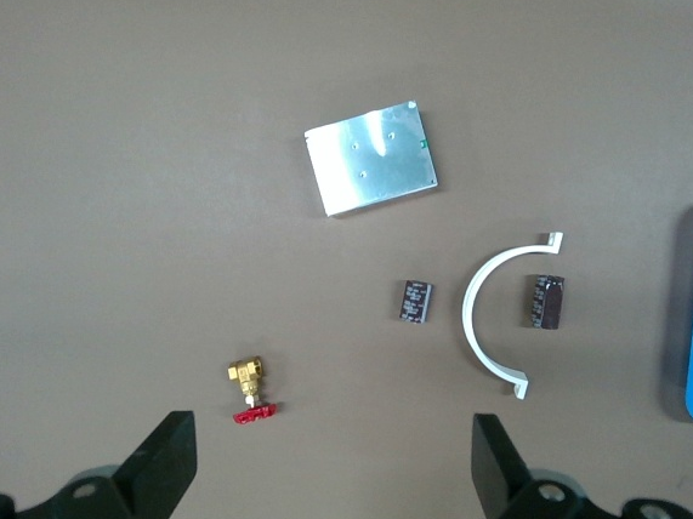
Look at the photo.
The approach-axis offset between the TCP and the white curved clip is 14.8in.
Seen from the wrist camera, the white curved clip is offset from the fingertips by 7.3in right.
